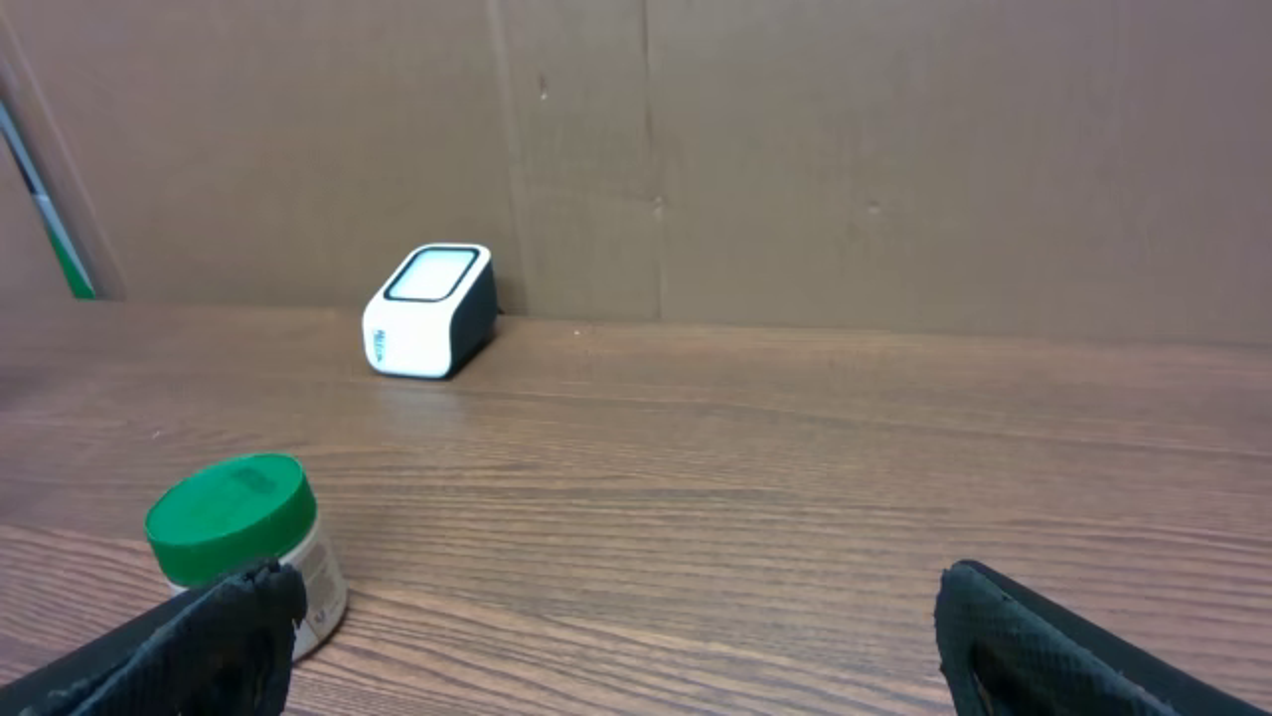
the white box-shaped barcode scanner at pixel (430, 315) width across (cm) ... 12.0
